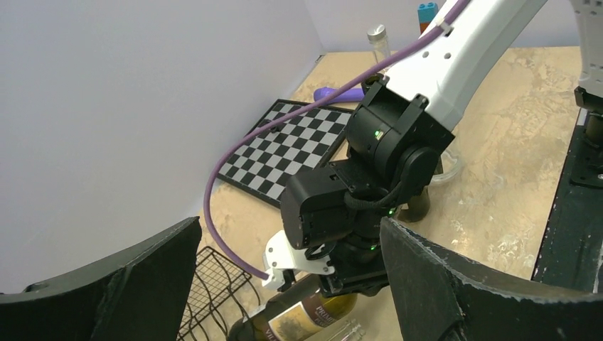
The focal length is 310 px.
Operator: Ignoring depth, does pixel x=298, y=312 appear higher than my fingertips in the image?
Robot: No.
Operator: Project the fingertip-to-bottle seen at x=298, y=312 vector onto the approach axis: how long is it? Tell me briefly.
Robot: 53 millimeters along the approach axis.
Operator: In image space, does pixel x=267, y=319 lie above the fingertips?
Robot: No.
